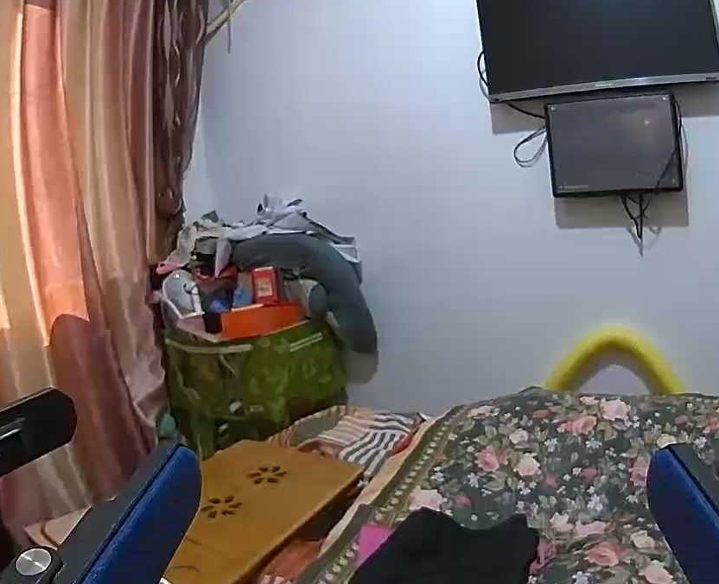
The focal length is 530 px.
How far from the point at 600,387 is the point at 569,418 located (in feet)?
2.589

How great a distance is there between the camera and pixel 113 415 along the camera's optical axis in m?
1.692

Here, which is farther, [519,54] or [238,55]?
[238,55]

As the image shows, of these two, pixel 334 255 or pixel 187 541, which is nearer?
pixel 187 541

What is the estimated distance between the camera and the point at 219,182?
2287 millimetres

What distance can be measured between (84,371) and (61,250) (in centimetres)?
41.5

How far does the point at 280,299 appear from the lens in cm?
181.4

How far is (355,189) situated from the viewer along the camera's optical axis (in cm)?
192.1

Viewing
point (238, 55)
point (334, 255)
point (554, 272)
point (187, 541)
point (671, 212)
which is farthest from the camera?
point (238, 55)

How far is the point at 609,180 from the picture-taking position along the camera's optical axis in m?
1.376

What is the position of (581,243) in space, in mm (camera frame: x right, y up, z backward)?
(671, 152, -1525)

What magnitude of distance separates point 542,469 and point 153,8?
2.248 metres

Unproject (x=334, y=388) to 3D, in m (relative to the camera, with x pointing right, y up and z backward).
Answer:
(-0.095, -0.359, -1.982)

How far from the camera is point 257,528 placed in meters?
0.814

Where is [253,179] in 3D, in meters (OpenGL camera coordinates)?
(-0.448, 0.469, -2.179)

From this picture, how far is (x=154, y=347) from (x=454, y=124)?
1364 mm

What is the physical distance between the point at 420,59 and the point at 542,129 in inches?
19.29

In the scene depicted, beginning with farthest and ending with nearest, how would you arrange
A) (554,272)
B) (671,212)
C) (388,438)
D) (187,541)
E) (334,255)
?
1. (334,255)
2. (554,272)
3. (671,212)
4. (388,438)
5. (187,541)

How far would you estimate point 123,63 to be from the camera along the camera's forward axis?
1874 mm

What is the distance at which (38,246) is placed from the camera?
1.563m

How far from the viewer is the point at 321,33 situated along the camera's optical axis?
6.171 feet

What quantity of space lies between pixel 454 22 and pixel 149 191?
1.312 meters

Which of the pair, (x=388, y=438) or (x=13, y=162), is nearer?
(x=388, y=438)
